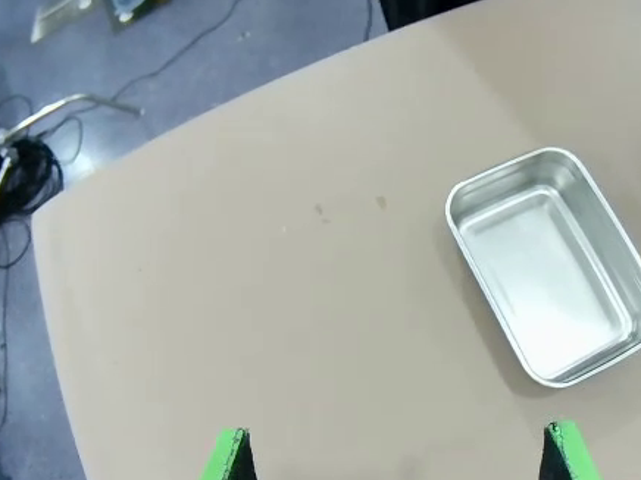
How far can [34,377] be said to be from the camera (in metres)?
1.50

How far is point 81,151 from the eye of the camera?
177.8 centimetres

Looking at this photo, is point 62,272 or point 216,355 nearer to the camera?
point 216,355

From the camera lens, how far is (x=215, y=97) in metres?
1.72

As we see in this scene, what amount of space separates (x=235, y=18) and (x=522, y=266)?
1.71 metres

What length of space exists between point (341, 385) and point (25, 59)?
7.663 feet

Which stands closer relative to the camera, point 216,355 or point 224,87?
point 216,355

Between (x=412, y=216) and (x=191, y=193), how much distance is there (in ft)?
0.74

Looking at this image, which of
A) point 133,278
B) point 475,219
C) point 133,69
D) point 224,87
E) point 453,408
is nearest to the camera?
point 453,408

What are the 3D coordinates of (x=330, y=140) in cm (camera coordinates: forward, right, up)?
(52.8, 0.8, 10.0)

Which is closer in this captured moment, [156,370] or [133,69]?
[156,370]

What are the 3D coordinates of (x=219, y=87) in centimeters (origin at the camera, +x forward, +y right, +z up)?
(173.6, -34.4, 51.6)

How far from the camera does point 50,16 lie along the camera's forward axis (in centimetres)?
215.1

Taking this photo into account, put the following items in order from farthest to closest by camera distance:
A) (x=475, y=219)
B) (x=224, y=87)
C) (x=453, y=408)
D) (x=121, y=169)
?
(x=224, y=87) > (x=121, y=169) > (x=475, y=219) > (x=453, y=408)

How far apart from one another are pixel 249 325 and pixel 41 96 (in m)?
1.95

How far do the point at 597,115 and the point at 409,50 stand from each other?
210 millimetres

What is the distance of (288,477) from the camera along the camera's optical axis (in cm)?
42.1

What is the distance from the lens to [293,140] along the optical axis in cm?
53.7

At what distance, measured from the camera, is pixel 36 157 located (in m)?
1.80

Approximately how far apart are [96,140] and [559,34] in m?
1.65

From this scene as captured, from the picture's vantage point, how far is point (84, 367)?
1.641 ft

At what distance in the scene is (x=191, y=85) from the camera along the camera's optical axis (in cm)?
176.7

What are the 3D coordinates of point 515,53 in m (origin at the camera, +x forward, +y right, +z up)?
(0.524, 0.203, 0.205)
